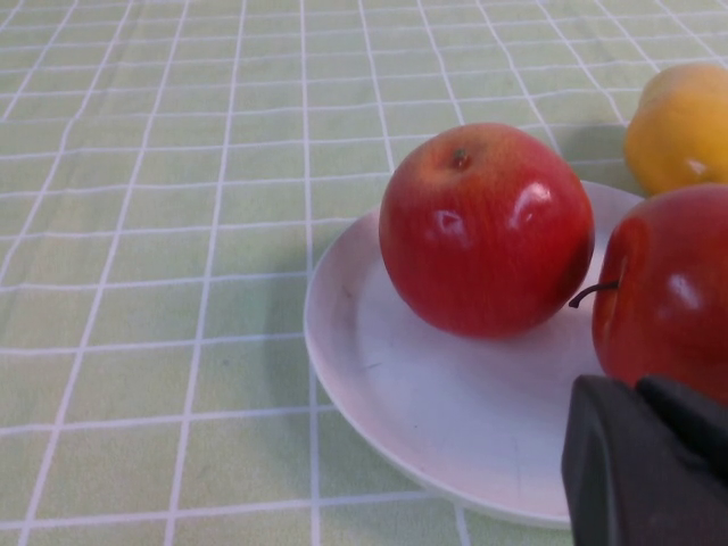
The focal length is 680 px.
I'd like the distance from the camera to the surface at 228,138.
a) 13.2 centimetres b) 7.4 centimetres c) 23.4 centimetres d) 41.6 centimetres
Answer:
d
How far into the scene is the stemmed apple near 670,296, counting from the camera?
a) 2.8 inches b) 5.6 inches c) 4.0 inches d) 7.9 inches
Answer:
d
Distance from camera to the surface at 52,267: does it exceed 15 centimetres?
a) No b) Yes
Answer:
b
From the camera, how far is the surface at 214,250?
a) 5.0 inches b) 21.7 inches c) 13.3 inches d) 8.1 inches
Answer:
c
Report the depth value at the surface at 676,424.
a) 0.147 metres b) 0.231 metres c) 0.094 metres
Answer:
c
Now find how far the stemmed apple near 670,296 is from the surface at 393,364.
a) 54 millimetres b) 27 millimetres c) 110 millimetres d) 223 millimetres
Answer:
c
